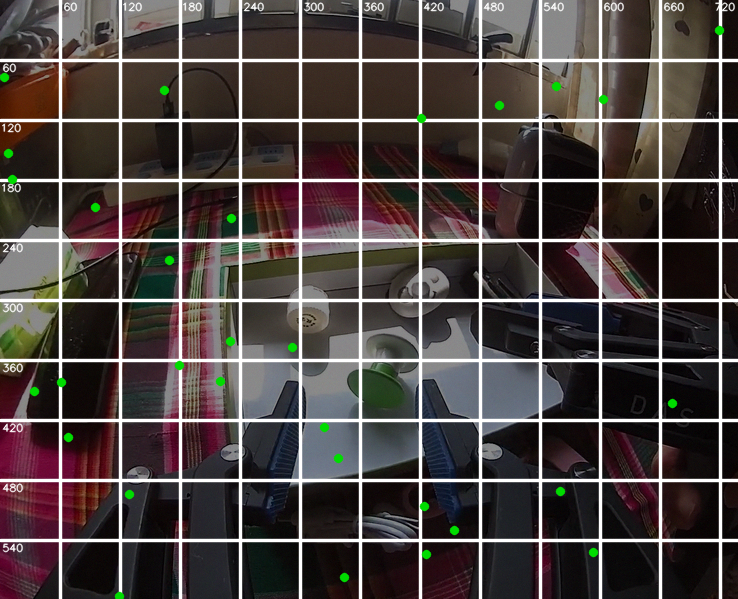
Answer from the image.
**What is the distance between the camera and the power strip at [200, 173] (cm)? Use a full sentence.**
From the viewpoint of this photo, the power strip at [200, 173] is 33.3 centimetres away.

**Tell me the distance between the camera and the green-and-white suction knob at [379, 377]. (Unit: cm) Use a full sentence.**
The camera sees the green-and-white suction knob at [379, 377] at a depth of 16.5 centimetres.

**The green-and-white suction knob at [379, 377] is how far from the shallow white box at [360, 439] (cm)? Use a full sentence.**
Taking depth into account, the shallow white box at [360, 439] and the green-and-white suction knob at [379, 377] are 3.9 centimetres apart.

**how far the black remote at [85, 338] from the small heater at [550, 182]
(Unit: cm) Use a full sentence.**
The real-world distance between the black remote at [85, 338] and the small heater at [550, 182] is approximately 42.5 centimetres.

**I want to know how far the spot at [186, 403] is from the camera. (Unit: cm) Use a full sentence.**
The spot at [186, 403] has a depth from the camera of 16.8 centimetres.

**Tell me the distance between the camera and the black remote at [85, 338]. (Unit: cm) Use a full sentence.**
The black remote at [85, 338] sits 17.0 centimetres from the camera.

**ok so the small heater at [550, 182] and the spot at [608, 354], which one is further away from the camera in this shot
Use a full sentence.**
Comparing the small heater at [550, 182] with the spot at [608, 354], the object at greater depth is the small heater at [550, 182].

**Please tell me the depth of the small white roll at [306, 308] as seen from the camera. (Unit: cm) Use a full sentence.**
In camera coordinates, the small white roll at [306, 308] has a depth of 19.9 centimetres.

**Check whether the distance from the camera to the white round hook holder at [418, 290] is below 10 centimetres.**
No.

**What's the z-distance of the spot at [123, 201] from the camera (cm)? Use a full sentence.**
The spot at [123, 201] appears at a camera distance of 31.6 centimetres.

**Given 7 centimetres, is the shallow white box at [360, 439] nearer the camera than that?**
No.

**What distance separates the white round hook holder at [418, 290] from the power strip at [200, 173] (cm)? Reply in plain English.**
Straight-line distance, the white round hook holder at [418, 290] to the power strip at [200, 173]: 29.3 centimetres.

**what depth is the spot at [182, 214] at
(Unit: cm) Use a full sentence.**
The camera sees the spot at [182, 214] at a depth of 30.8 centimetres.

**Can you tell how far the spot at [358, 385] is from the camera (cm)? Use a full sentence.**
Looking through the camera, the spot at [358, 385] is about 17.4 centimetres away.

